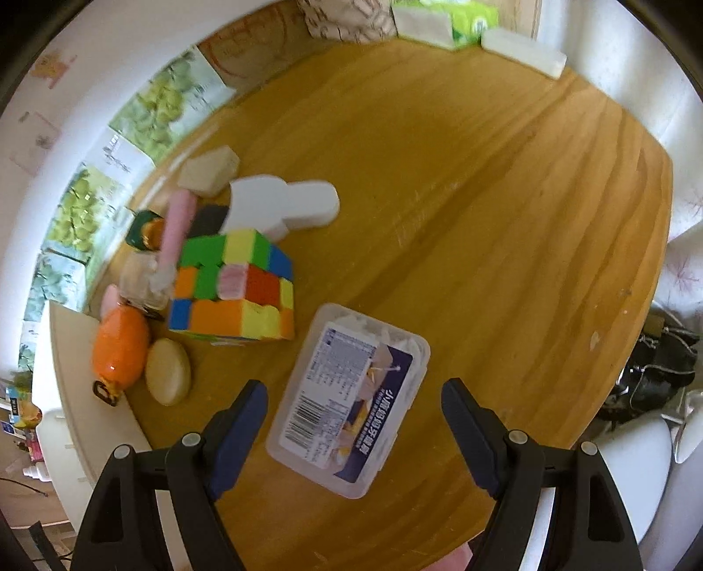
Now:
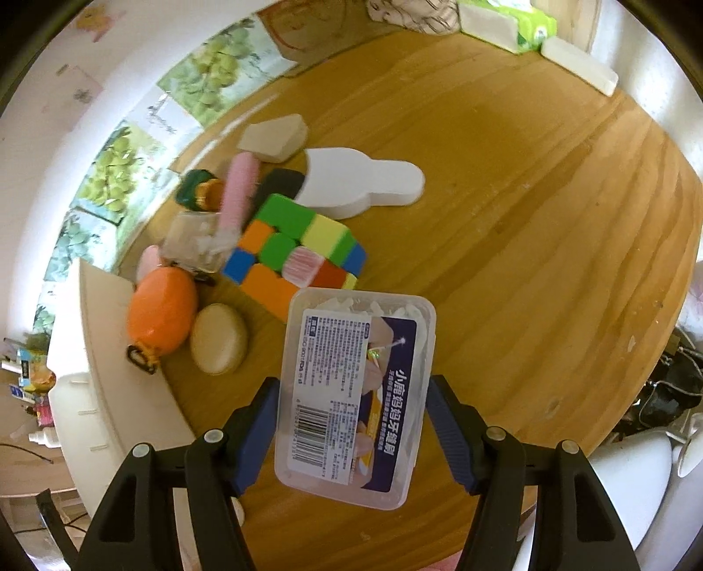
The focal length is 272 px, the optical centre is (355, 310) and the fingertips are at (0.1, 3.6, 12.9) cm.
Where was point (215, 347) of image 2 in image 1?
[165, 380]
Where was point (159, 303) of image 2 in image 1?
[115, 340]
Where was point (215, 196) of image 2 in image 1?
[157, 235]
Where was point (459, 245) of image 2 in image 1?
[378, 260]
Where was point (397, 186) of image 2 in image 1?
[311, 208]
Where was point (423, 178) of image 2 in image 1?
[337, 195]
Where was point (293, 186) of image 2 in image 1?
[218, 220]
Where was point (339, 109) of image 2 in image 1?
[269, 134]
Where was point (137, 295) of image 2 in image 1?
[99, 334]
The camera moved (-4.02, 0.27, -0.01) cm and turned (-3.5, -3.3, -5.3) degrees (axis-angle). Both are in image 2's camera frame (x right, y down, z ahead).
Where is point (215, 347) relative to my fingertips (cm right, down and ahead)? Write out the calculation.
Match in image 1: (165, 380)
Lens distortion: too large to triangulate
Depth ~ 18.3 cm
Right of the camera ~ -10.5 cm
Down from the camera ~ 2.7 cm
From the fingertips = (right, down, depth) - fingertips = (-10.5, 2.7, 18.3) - (0.1, 3.6, 12.9) = (-10.6, -0.9, 5.4) cm
Between the fingers? no
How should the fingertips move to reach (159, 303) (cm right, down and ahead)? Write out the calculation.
Match in image 1: (115, 340)
Lens distortion: too large to triangulate
Depth ~ 17.1 cm
Right of the camera ~ -15.3 cm
Down from the camera ~ -0.6 cm
From the fingertips = (right, down, depth) - fingertips = (-15.3, -0.6, 17.1) - (0.1, 3.6, 12.9) = (-15.4, -4.2, 4.2) cm
Between the fingers? no
